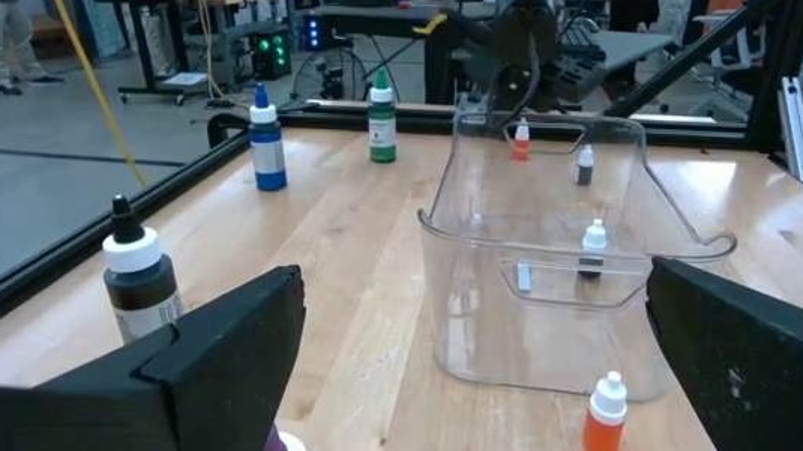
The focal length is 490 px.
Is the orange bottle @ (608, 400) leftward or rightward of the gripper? right
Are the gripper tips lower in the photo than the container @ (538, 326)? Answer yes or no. no
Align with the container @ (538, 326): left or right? right
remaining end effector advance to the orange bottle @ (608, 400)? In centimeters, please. 8.8
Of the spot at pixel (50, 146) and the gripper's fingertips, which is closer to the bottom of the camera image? the gripper's fingertips
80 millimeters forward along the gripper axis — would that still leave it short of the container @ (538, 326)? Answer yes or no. yes
